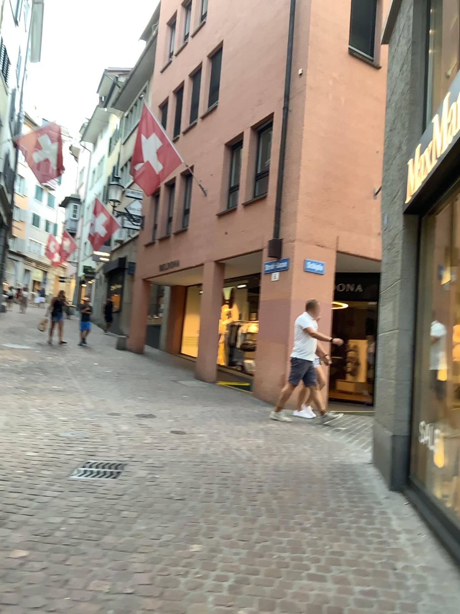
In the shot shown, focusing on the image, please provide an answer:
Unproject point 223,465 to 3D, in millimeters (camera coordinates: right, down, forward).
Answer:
(-56, 1458, 4520)

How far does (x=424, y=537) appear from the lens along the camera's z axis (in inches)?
125

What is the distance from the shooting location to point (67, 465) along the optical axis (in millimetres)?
4223

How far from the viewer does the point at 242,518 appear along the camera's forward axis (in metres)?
3.36

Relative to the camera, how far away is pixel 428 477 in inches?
156

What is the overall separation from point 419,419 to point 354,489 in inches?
31.9

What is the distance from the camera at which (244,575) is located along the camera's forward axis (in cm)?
260

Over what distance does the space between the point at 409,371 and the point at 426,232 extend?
4.02 feet

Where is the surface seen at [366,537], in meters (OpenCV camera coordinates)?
(0.85, 1.46, 3.16)

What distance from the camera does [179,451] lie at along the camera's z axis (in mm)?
4871

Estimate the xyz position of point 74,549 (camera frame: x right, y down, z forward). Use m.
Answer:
(-0.84, 1.35, 2.78)

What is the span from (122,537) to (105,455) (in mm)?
1674

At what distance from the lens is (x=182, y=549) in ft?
9.34

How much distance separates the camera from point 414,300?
14.5 feet

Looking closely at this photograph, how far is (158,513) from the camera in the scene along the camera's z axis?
11.0 feet
